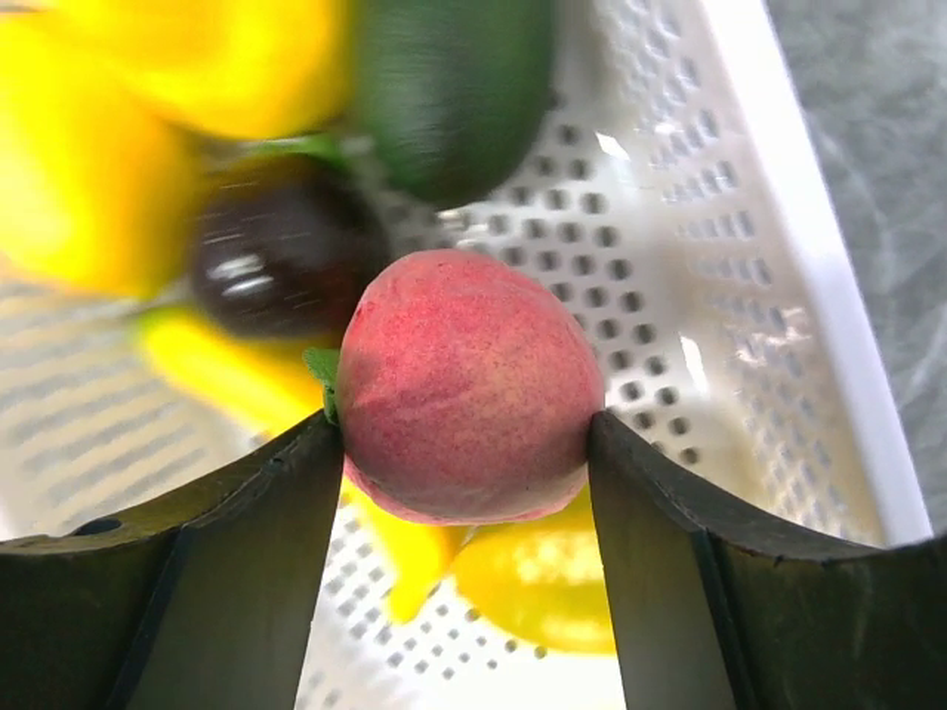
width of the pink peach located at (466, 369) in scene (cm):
5.9
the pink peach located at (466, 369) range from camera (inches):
4.9
